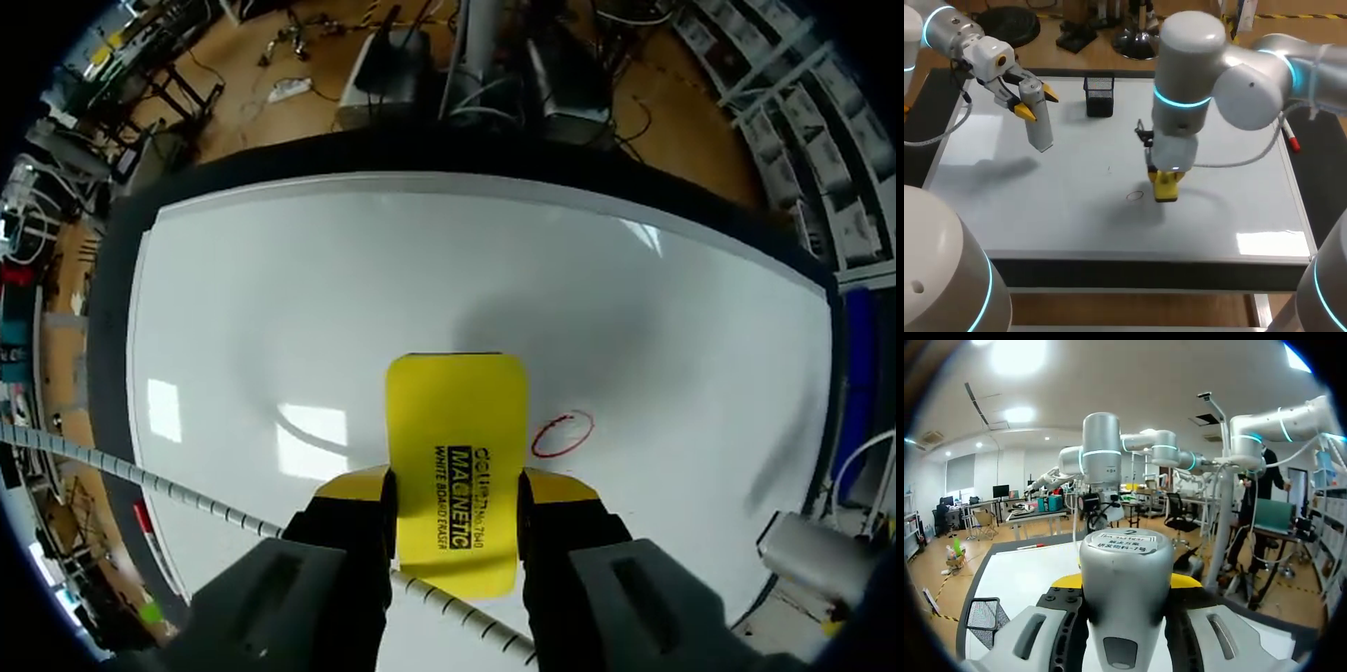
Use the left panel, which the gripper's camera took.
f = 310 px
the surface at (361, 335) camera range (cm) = 18
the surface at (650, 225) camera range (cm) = 18
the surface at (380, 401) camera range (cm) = 18
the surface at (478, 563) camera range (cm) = 10
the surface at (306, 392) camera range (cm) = 18
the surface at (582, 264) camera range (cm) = 18
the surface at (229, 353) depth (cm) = 18
